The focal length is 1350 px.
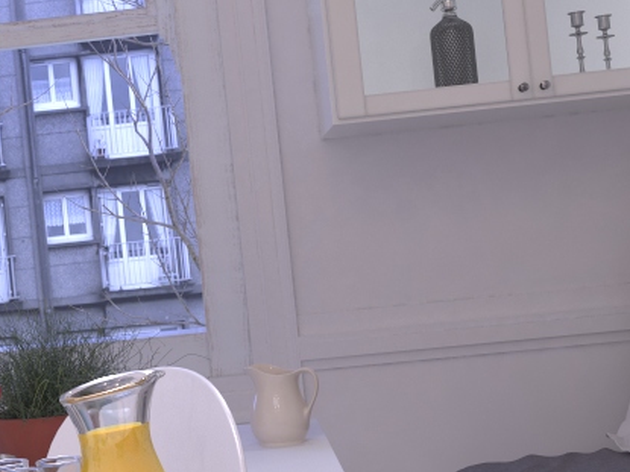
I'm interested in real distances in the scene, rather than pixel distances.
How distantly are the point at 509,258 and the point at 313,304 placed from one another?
469mm

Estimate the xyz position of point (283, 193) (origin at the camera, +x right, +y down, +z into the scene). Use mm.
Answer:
(-76, -100, 3184)

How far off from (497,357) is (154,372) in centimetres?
205

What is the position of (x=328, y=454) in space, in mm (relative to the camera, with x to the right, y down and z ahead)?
(23, 390, 2422)

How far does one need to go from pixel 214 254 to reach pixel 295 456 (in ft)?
2.92

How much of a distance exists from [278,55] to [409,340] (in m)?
0.74

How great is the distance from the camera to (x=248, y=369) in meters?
2.59

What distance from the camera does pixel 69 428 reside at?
1999 mm

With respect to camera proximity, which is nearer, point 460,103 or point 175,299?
point 460,103

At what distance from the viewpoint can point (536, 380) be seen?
324 cm

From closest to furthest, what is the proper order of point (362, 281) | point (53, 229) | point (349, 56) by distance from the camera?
point (349, 56) → point (362, 281) → point (53, 229)

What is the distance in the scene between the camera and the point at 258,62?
3.19m

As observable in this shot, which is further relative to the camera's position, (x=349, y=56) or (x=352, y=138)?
(x=352, y=138)

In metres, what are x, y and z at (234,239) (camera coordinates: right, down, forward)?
(-0.19, 0.01, 3.23)

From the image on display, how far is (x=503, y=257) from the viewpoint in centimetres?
323

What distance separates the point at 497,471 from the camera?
290 cm

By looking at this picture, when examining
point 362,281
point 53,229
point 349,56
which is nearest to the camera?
point 349,56

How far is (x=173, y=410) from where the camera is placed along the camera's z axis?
191cm

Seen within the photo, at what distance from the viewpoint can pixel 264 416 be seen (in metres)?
2.56

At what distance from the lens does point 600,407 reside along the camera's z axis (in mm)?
3246

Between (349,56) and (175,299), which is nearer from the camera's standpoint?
(349,56)

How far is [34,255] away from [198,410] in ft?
15.6

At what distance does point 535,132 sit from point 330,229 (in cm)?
53
